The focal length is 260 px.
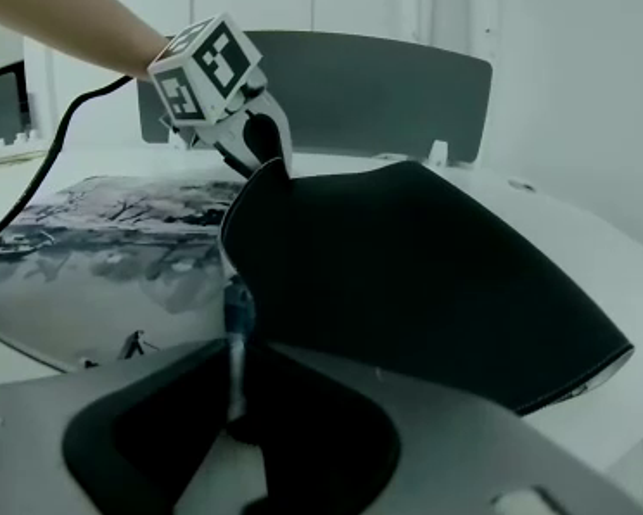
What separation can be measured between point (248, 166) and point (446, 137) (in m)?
0.502

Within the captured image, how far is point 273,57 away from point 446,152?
0.428 meters

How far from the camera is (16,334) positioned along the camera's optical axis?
8.0cm

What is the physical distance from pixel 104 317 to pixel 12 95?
84.6 centimetres

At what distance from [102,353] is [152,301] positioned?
0.043 meters

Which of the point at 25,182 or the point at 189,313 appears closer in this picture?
the point at 189,313

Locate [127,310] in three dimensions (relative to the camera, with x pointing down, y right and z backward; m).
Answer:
(0.035, -0.108, -0.122)

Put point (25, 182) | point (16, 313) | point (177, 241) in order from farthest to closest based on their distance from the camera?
point (25, 182) → point (177, 241) → point (16, 313)

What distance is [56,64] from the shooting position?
341 mm

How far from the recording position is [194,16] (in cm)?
40.8

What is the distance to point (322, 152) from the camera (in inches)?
21.64

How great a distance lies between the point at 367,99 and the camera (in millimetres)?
495

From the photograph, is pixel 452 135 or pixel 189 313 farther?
pixel 452 135

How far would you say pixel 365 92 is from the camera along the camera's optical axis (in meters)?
0.487

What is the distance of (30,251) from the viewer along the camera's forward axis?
12.7 cm

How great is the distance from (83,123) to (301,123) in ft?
1.994

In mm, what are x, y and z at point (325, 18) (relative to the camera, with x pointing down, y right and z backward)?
(-555, 52, -480)

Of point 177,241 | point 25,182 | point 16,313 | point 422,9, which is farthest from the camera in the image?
point 422,9

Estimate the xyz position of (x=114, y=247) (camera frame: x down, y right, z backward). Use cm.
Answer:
(-0.3, -16.0, -16.2)

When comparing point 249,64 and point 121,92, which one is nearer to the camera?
point 249,64

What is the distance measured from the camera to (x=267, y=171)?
25.9 centimetres

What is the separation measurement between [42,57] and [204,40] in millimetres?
770

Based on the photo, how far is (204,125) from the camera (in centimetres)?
19.3
